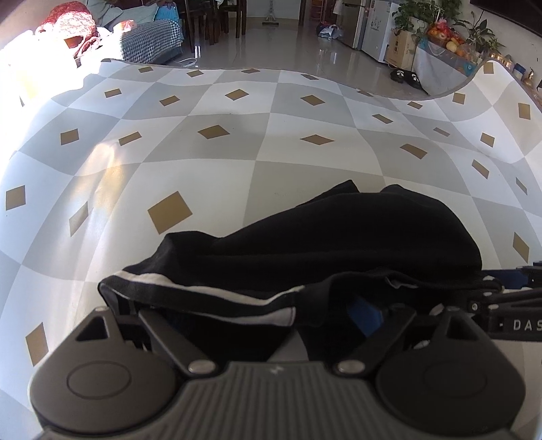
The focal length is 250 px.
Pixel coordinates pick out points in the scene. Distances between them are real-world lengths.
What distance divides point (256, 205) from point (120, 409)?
24.4cm

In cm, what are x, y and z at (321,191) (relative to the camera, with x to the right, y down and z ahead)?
(5.3, -4.9, 29.0)

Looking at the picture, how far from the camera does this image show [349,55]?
2.051 metres

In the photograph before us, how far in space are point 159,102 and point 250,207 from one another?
1.481ft

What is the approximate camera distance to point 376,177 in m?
0.316

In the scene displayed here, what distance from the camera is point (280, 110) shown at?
455 mm

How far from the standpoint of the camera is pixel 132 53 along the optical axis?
0.909 metres

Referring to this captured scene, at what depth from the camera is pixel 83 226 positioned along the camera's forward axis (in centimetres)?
26.9

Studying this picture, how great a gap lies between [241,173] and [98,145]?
13.06 inches

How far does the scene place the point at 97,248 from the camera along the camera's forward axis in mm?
239

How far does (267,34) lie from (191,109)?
9.784 ft

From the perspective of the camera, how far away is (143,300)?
0.102 metres

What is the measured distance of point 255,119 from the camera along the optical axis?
0.431 m

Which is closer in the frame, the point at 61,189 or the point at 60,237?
the point at 60,237

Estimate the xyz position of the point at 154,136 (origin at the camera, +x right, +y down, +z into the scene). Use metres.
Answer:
(-0.216, -0.171, 0.387)

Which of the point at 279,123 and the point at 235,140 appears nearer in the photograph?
the point at 235,140

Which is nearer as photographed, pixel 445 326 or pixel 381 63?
pixel 445 326

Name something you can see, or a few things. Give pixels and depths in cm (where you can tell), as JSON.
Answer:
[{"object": "checked tablecloth", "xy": [203, 152], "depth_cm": 33.3}, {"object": "white-striped hem", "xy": [203, 294]}, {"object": "shiny tiled floor", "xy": [288, 50], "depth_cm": 192.5}, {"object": "crumpled black garment", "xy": [338, 237], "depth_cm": 17.1}]
